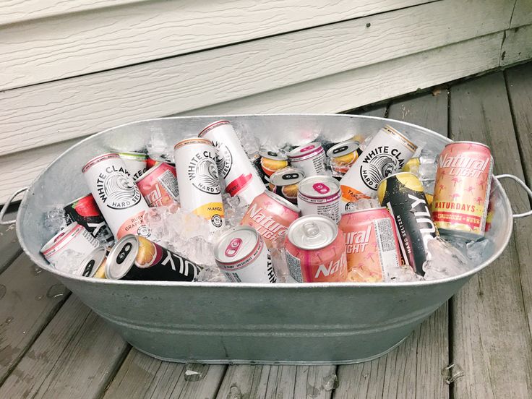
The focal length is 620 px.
(1) Guess the length of the natural light can at pixel x=462, y=189. Report lengths in centimetres. Roughly is fine. Spell it out.
Solution: Twelve centimetres.
(2) i wonder if the natural light can at pixel x=462, y=189 is wider than 3 centimetres
Solution: Yes.
(3) I'm curious how wide the white claw can at pixel x=199, y=180 is. Report lengths in centimetres. Roughly is fine. Spell it out.
Solution: Six centimetres.
(4) Compute the real length of the can lid at pixel x=312, y=232. Report lengths in centimetres. Roughly is fine. Spell it out.
Solution: Six centimetres.
(5) Estimate the distance that separates the natural light can at pixel x=462, y=189 and the can lid at pixel x=312, y=232. Report lengths in centimetres. Roughly is fine. Spell it out.
Solution: Twenty-one centimetres.
(6) How far is the aluminum can at pixel x=409, y=216 from me, looking through this camera? Report lengths in centimetres. Roughly is fine. Spell it out.
Solution: Seventy-five centimetres.
